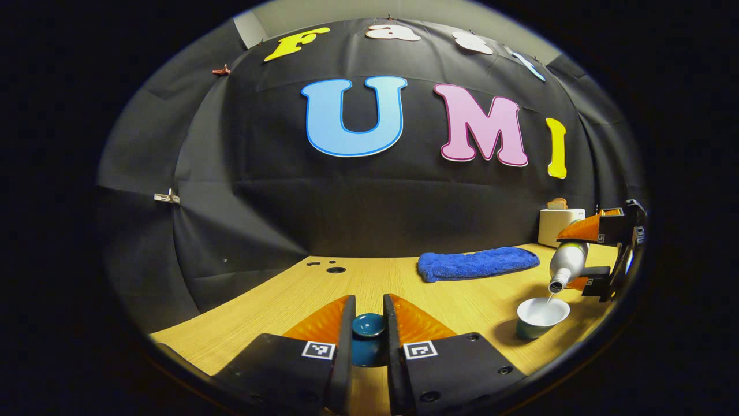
Between the lid at (368,325) and the blue towel at (479,263), what's the distance? Answer: 42.1 cm.
Can you tell how far the point at (450,238) is from the camera? Answer: 56.7 cm.
Work out how far the wooden table at (346,286) is from the point at (461,307). Answer: 24.8 cm.
How much distance separates the camera from the blue towel at (479,263)? Answer: 40.1 cm.
